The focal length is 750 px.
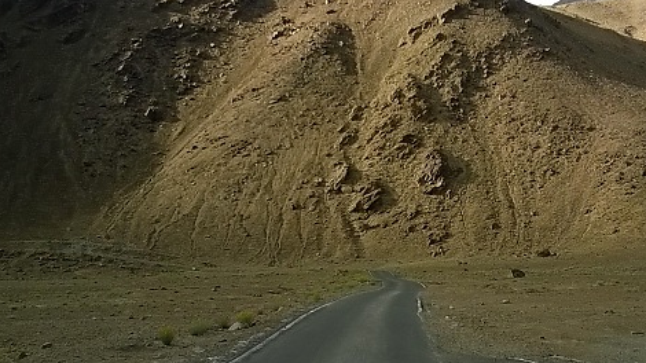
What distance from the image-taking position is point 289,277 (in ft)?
171

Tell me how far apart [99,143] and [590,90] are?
4829cm

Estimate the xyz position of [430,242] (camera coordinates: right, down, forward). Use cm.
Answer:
(883, 501, 6106)

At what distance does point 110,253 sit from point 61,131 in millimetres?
23503

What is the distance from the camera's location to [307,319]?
2361 cm

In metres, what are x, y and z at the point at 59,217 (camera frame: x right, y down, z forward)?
(-22.48, 3.07, 68.11)

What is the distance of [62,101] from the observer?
8109cm

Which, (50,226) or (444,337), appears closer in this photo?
(444,337)

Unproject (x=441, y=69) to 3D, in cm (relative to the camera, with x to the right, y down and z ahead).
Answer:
(1206, -1137, 7512)

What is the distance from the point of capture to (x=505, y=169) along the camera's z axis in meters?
65.5

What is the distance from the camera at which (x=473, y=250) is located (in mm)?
58739

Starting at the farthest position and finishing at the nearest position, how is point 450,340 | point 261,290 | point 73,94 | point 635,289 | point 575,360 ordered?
point 73,94 → point 261,290 → point 635,289 → point 450,340 → point 575,360

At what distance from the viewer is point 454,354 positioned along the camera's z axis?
50.7 ft

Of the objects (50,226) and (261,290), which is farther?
(50,226)

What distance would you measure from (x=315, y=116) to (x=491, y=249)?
25.0m

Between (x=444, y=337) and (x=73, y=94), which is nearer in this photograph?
(x=444, y=337)

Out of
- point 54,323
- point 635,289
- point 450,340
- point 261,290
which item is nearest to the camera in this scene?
point 450,340

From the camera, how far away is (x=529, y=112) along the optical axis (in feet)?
226

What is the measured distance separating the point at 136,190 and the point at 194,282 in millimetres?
25629

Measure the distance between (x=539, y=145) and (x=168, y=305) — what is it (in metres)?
43.0

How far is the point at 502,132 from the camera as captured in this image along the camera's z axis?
6876 centimetres

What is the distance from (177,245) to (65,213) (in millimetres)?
12056

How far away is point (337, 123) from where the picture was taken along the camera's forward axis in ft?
244
